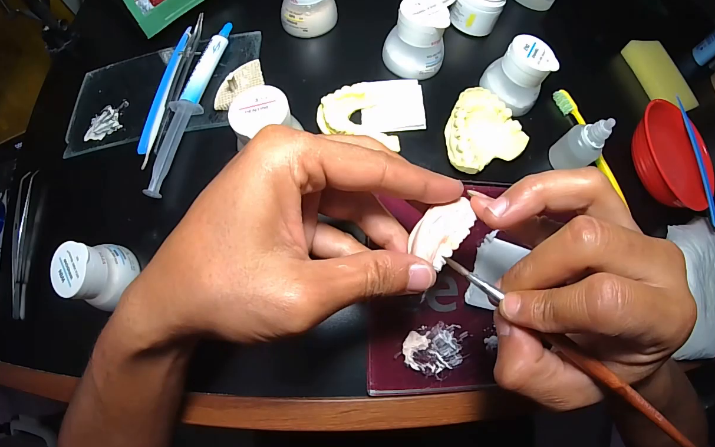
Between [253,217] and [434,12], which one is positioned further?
[434,12]

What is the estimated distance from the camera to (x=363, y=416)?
0.22 meters

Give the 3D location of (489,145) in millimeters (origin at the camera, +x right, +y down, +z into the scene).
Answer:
(100, -62, 262)

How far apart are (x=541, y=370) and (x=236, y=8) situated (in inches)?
16.24

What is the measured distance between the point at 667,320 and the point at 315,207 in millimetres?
163

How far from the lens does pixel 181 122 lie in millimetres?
251

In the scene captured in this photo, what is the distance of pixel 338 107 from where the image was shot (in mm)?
259

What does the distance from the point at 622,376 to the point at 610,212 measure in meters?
0.07

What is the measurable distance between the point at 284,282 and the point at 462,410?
0.568 feet

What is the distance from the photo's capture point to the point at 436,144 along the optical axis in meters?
0.27

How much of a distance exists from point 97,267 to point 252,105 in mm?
143

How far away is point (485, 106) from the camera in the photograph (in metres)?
0.26

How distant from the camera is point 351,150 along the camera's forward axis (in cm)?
14.4

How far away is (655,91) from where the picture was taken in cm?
28.3

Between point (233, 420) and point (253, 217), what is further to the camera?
point (233, 420)

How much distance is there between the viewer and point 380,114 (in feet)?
0.89

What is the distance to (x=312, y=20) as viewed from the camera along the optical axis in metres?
0.28

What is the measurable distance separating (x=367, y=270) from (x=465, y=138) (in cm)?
15.3

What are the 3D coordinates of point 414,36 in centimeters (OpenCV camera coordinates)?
(4.1, -14.2, 24.4)

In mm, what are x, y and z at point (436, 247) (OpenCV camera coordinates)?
(37, 11, 165)
